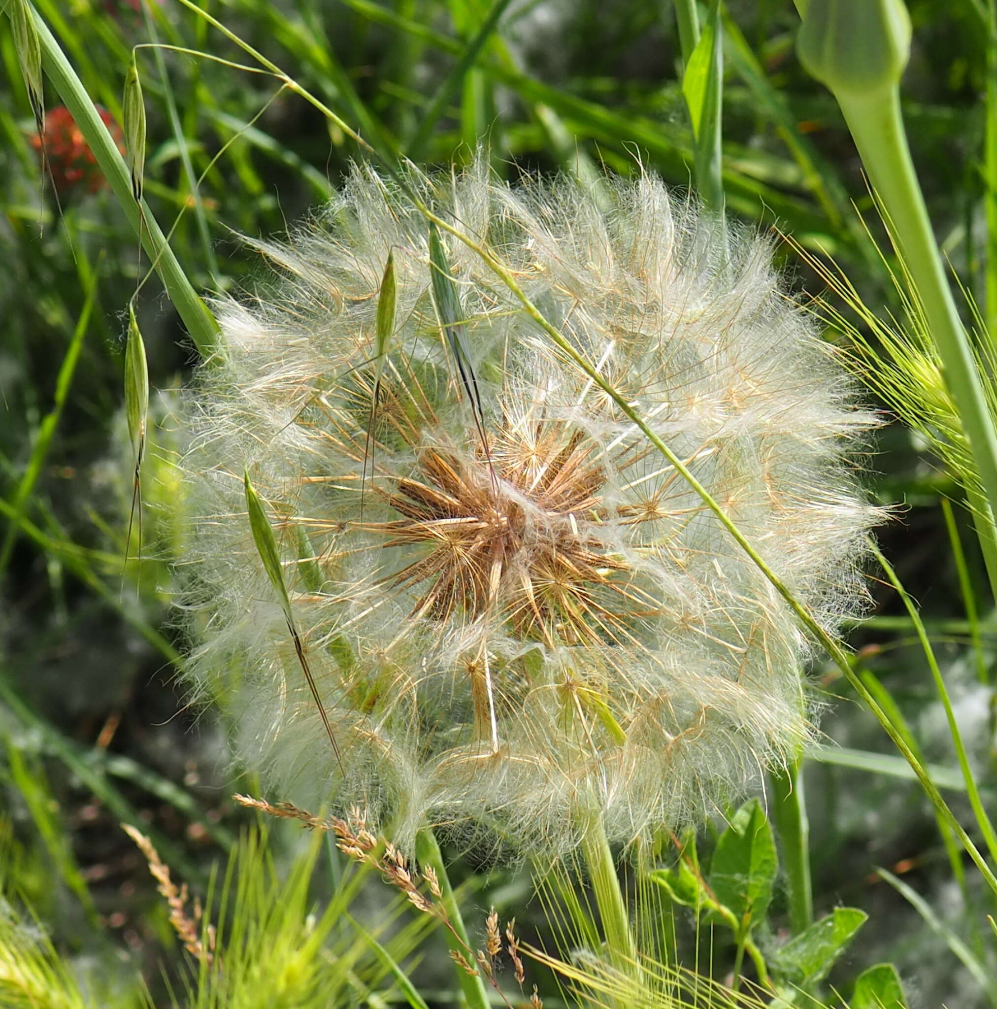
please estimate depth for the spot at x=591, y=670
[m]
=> 0.218
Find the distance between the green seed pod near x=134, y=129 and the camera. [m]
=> 0.188
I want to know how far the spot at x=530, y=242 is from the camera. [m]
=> 0.229
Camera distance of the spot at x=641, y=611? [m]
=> 0.227
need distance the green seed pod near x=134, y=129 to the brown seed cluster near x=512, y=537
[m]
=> 0.075
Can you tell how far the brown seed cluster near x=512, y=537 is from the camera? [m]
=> 0.223
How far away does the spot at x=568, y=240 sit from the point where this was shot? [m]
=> 0.229
